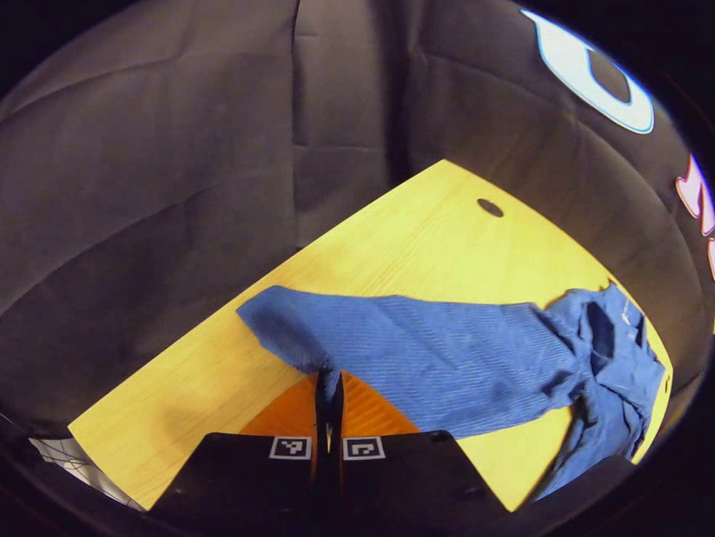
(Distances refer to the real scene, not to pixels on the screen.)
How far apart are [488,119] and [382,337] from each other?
20.38 inches

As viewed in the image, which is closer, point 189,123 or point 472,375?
point 472,375

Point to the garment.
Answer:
(612, 368)

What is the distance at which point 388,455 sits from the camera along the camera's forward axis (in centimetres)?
6.1

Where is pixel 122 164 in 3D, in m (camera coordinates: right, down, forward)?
(-0.376, -0.208, 0.273)

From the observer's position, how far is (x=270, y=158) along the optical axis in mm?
542

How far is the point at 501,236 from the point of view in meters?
0.357

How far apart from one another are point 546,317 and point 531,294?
0.047 metres

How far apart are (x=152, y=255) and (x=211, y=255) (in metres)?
0.160

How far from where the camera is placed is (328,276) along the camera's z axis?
23.7 centimetres

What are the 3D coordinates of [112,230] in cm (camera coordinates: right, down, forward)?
(-43.4, -8.8, 32.1)

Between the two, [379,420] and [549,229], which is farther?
[549,229]

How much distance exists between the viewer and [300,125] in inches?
20.72

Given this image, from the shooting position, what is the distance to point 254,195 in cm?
57.2

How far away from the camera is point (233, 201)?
537 mm

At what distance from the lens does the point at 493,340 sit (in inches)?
8.80

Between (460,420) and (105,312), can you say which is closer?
(460,420)

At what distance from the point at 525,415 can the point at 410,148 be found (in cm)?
62.3
